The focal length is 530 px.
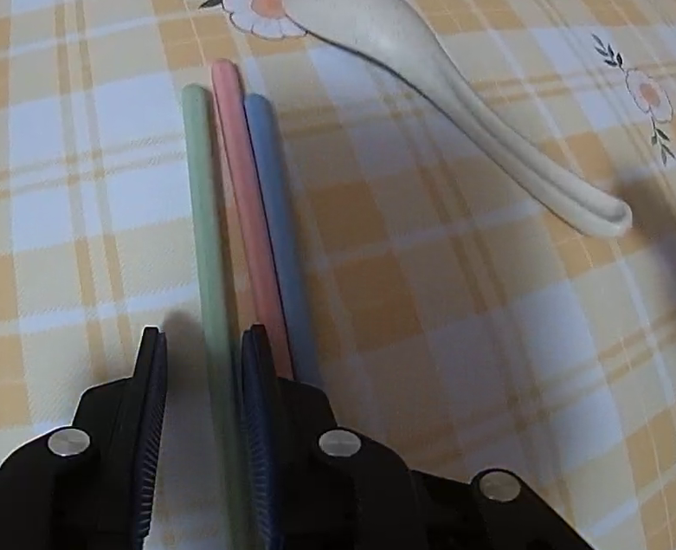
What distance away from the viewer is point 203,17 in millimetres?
171

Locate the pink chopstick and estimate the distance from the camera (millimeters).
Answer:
(237, 167), 150 millimeters

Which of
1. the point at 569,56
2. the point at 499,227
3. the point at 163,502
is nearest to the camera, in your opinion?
the point at 163,502

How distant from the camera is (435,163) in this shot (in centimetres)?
16.6

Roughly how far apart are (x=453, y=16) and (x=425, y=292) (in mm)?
121

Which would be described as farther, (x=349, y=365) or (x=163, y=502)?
(x=349, y=365)

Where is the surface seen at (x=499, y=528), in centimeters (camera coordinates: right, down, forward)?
(2.6, 3.7, 7.1)

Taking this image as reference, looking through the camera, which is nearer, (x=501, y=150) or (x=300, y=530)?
(x=300, y=530)

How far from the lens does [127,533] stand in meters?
0.063

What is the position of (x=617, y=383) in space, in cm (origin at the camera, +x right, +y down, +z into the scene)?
(9.2, 3.6, 15.3)

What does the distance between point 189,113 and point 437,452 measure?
0.399ft

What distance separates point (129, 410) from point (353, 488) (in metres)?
0.040

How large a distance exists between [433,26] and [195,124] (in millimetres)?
106

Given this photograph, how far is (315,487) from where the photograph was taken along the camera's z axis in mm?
80

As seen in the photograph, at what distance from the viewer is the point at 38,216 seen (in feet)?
0.434

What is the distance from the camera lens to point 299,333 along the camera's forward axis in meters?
0.136

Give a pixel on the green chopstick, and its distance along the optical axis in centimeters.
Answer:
(205, 200), 14.5 centimeters

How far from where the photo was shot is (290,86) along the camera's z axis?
0.545ft

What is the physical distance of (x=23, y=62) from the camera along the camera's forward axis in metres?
0.150
